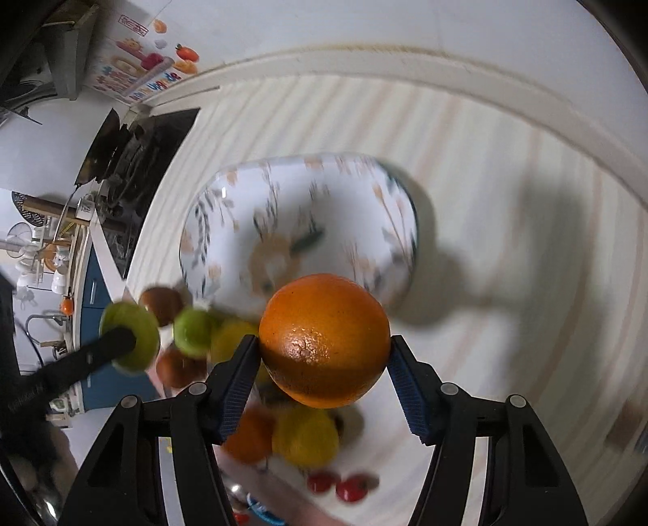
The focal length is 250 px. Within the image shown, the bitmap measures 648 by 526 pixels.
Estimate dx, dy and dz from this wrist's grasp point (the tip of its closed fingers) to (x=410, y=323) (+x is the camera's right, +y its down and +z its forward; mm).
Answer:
(70, 3, 64)

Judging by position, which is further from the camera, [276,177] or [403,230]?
[276,177]

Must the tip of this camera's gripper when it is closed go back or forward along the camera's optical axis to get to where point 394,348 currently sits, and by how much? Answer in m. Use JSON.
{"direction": "back", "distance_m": 0.019}

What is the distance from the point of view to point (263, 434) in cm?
20.6

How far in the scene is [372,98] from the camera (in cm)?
23.3

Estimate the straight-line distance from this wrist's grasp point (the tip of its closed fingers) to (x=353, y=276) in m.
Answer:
0.092

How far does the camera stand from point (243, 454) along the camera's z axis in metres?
0.191

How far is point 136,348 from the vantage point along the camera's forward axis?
0.137 metres

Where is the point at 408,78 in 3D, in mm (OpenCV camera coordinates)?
(99, -227, 209)

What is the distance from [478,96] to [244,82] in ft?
1.269

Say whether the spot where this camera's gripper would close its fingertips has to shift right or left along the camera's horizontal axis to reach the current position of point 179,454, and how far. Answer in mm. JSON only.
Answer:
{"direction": "left", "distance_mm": 39}

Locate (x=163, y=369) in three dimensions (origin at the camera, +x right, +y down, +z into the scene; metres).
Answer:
(-0.196, 0.115, 0.248)

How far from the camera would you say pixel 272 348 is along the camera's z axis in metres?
0.106

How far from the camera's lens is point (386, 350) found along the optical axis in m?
0.108

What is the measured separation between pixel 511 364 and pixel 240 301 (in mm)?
258

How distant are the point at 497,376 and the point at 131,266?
61.3cm

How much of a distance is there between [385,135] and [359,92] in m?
0.082

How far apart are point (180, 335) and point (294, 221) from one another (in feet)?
0.571

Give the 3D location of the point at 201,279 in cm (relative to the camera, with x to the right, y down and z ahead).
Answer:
(-14.5, 0.5, 27.6)

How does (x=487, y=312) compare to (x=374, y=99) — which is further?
(x=374, y=99)

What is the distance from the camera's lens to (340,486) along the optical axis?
0.568 ft

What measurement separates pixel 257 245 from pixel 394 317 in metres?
0.156

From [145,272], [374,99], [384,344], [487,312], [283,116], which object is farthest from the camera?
[145,272]

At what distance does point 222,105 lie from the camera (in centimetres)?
35.6

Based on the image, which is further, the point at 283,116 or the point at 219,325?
the point at 283,116

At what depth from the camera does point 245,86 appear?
338mm

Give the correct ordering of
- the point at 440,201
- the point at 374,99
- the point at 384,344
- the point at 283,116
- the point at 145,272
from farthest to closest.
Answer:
the point at 145,272 > the point at 283,116 > the point at 374,99 > the point at 440,201 > the point at 384,344
